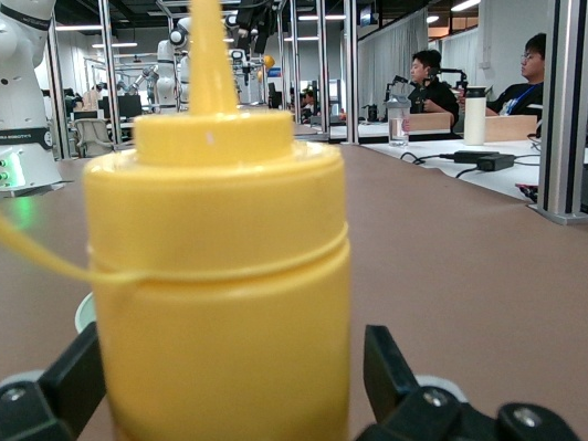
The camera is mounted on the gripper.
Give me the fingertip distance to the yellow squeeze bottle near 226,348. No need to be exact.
3 in.
